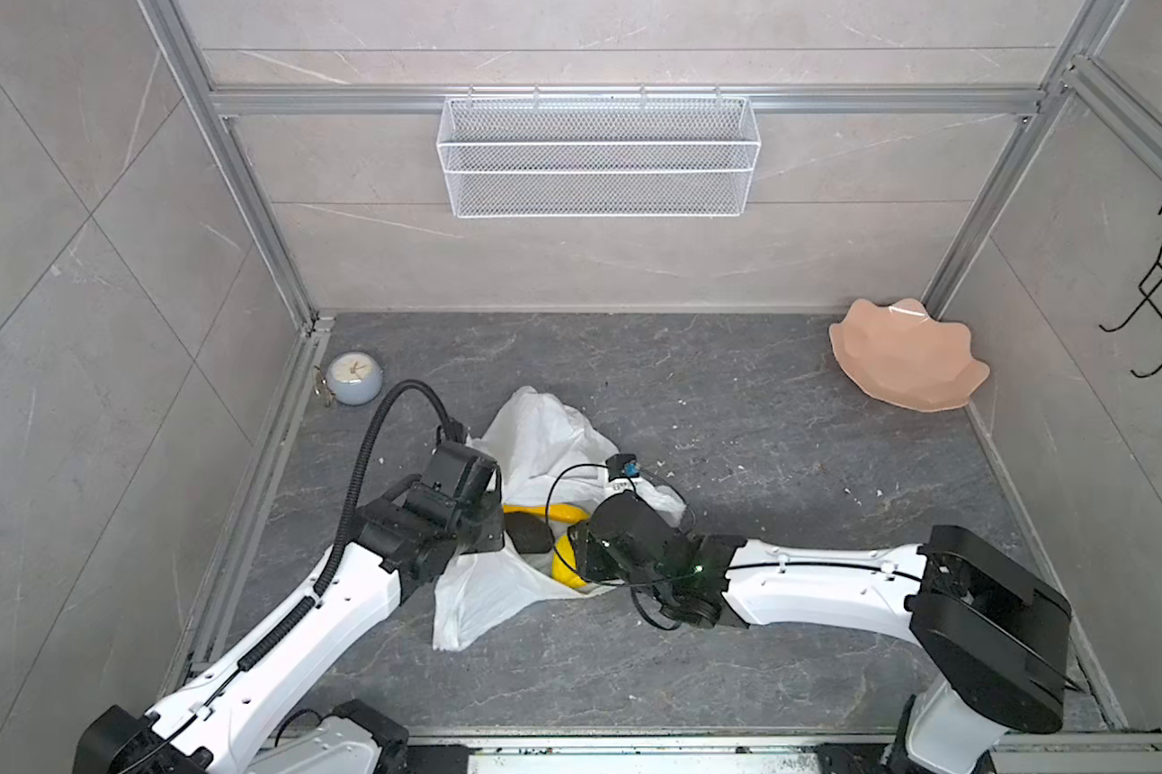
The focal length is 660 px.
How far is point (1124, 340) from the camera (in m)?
0.840
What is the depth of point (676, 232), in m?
1.130
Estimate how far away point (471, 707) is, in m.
0.805
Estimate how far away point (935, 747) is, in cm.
64.5
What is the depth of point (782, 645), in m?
0.851
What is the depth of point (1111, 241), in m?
0.861
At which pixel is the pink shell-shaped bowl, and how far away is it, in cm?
(910, 359), 114.1 cm
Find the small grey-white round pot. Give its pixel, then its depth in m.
(351, 377), 1.081 m
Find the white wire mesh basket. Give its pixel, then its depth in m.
(707, 164), 0.896 m
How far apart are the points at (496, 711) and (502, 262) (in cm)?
72.6
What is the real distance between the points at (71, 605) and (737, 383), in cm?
94.5
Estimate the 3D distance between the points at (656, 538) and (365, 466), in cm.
28.4
